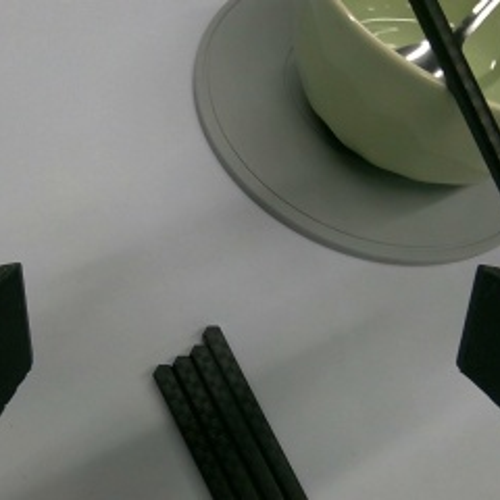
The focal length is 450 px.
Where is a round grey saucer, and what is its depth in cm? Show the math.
Pixel: (386, 217)
Opposite edges: (205, 39), (451, 262)
Size in the image = √((451 − 205)² + (262 − 39)²) = 332 px
True size ≈ 13.5 cm
Depth = focal length × true size / size in the image = 450 × 13.5 / 332 = 18.3 cm
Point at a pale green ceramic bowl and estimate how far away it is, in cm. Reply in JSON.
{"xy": [384, 105], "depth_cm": 13.0}
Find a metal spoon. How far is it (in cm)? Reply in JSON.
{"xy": [469, 26], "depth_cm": 16.4}
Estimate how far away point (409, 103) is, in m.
0.123
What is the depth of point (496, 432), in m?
0.146
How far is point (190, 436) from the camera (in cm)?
13.3
